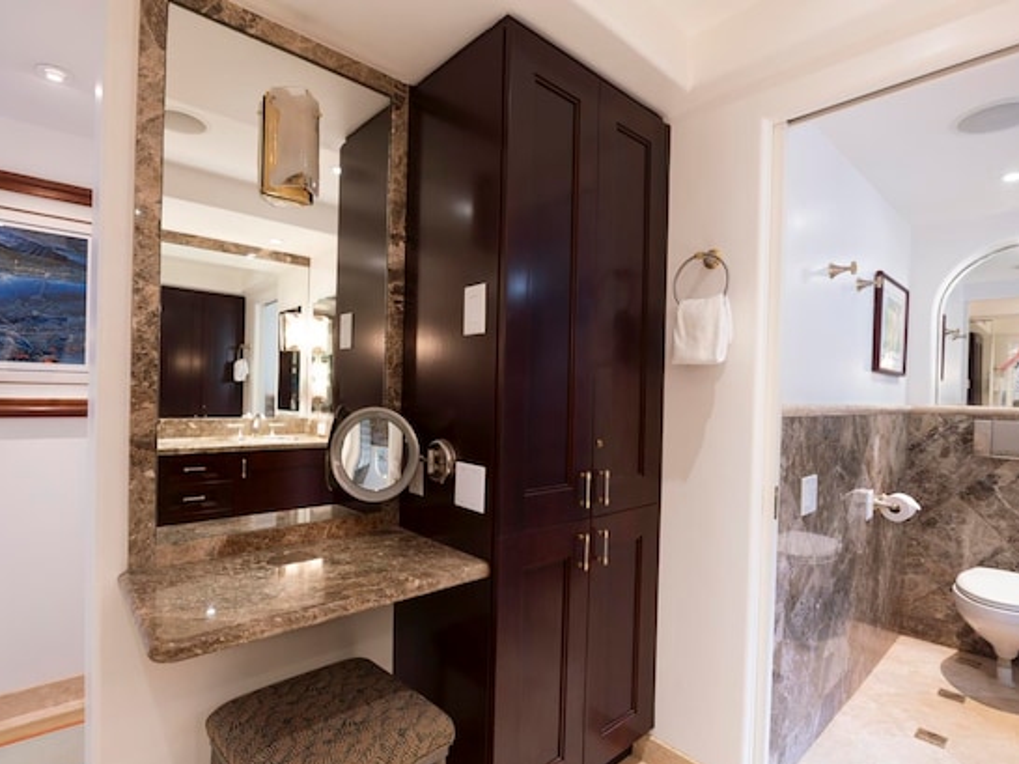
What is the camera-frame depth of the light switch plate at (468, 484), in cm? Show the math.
Edge pixels: (471, 462), (469, 511)
True size across the view ≈ 13.4 cm
Size in pixels = √((471 - 469)² + (511 - 462)²) = 49 px
Focal length ≈ 520 px
Distance from the camera = focal length × true size / size in pixels = 520 × 13.4 / 49 = 142.2 cm
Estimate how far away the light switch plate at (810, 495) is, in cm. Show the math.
Edge pixels: (809, 475), (808, 515)
True size across the view ≈ 14.7 cm
Size in pixels = √((809 - 808)² + (515 - 475)²) = 40 px
Distance from the camera = focal length × true size / size in pixels = 520 × 14.7 / 40 = 191.1 cm
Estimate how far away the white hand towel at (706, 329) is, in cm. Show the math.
Edge pixels: (702, 297), (702, 365)
True size across the view ≈ 21.8 cm
Size in pixels = 365 - 297 = 68 px
Distance from the camera = focal length × true size / size in pixels = 520 × 21.8 / 68 = 166.7 cm
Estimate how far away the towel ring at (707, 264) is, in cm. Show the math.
Edge pixels: (672, 278), (730, 278)
True size across the view ≈ 19.1 cm
Size in pixels = 730 - 672 = 58 px
Distance from the camera = focal length × true size / size in pixels = 520 × 19.1 / 58 = 171.2 cm
